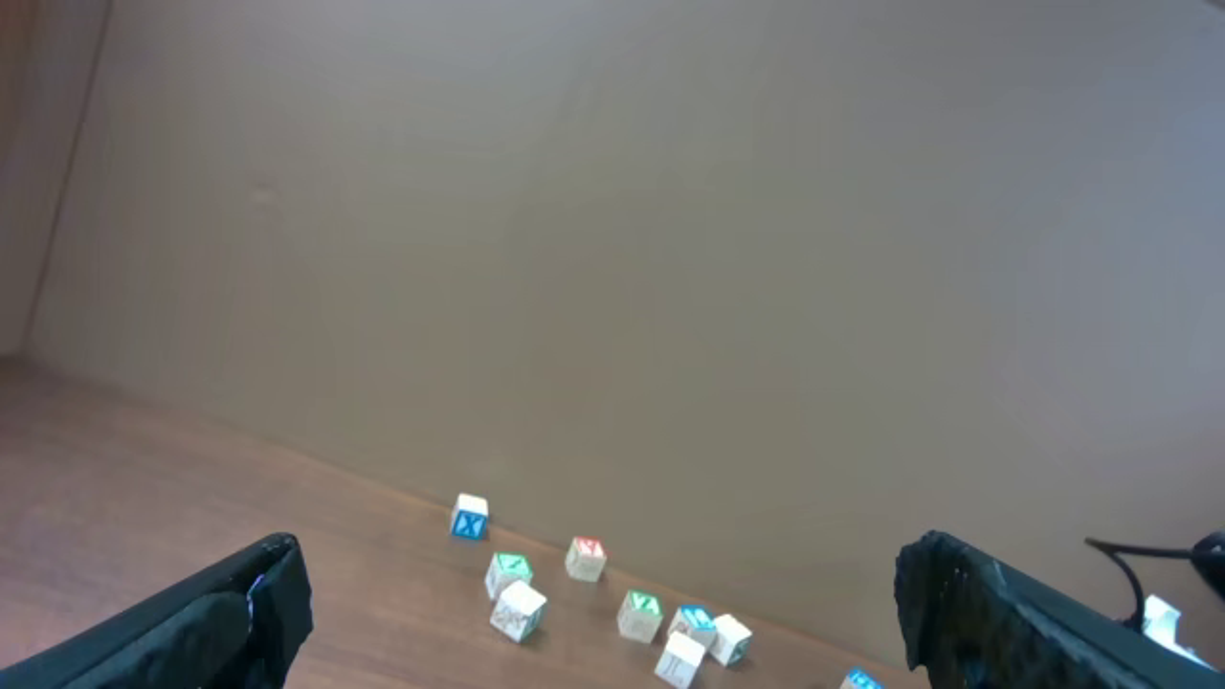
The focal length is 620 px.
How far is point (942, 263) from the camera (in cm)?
61.0
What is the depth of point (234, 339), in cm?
61.4
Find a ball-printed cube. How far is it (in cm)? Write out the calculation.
Position in the image: (521, 601)
Edges: (504, 631), (533, 591)
Apparent span = sqrt((533 - 504)^2 + (631 - 591)^2) = 49 px
Actual span ≈ 3.8 cm
Distance = focal length * actual span / apparent span = 620 * 3.8 / 49 = 48.1 cm
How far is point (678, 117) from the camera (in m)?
0.582
